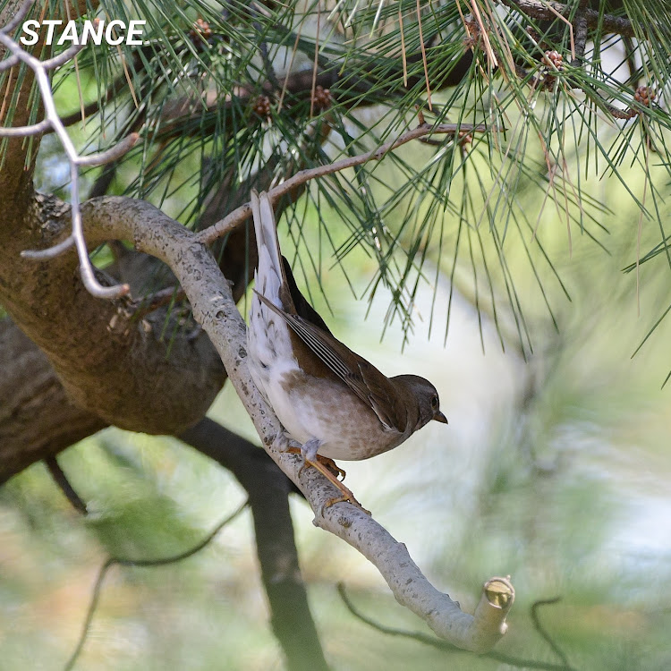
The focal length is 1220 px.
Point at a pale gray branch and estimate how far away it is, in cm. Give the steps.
Position in the image: (268, 426)
Edges: (111, 197), (476, 651)
Span in pixels = √((476 - 111)² + (651 - 197)²) = 583 px
Physical span ≈ 34.8 cm
Distance = focal length × physical span / span in pixels = 1220 × 34.8 / 583 = 72.8 cm
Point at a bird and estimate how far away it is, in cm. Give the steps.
Position in the image: (322, 373)
Edges: (252, 191), (365, 510)
Span in pixels = √((365 - 252)² + (510 - 191)²) = 338 px
Physical span ≈ 21.4 cm
Distance = focal length × physical span / span in pixels = 1220 × 21.4 / 338 = 77.2 cm
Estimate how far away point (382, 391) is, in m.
0.792
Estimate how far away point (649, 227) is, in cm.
93.2
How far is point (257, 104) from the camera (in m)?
0.849
